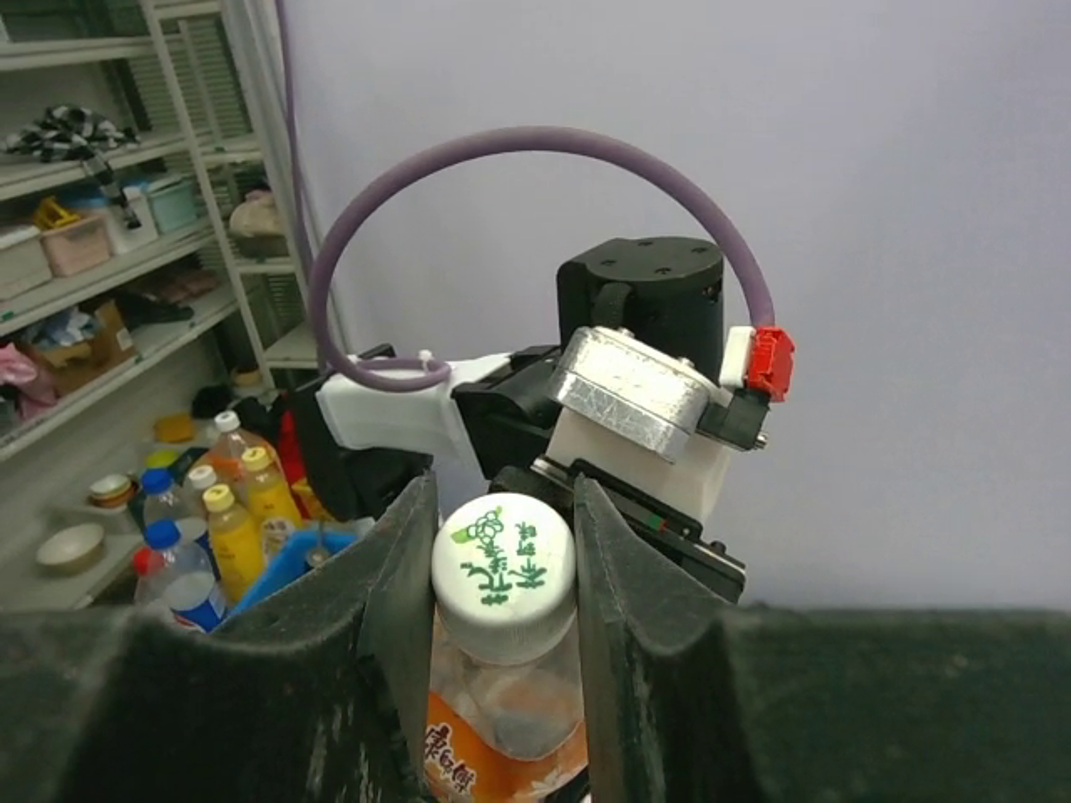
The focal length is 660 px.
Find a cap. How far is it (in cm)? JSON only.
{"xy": [504, 552], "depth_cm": 12.6}
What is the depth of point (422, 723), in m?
0.122
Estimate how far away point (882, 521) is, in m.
0.732
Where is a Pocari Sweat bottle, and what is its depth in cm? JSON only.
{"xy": [184, 581], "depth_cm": 72.2}
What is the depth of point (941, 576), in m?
0.749
